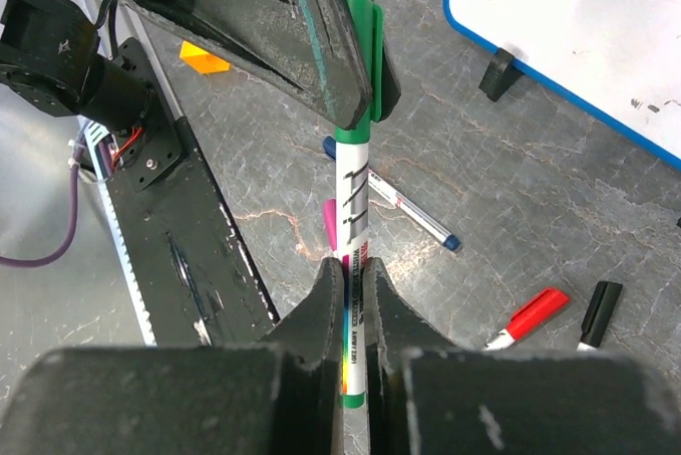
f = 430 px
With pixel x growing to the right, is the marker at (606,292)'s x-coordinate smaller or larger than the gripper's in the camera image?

larger

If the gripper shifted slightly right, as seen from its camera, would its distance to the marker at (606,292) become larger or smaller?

smaller

